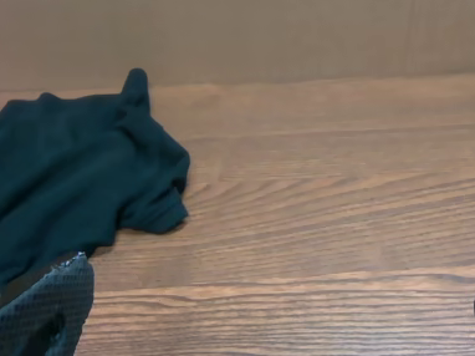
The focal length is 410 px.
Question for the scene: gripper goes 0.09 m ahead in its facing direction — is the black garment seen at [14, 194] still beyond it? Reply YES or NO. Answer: YES
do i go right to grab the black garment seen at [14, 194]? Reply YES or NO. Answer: NO
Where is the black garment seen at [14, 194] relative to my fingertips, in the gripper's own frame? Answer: 0.228 m to the left, then 0.121 m down, then 0.206 m forward
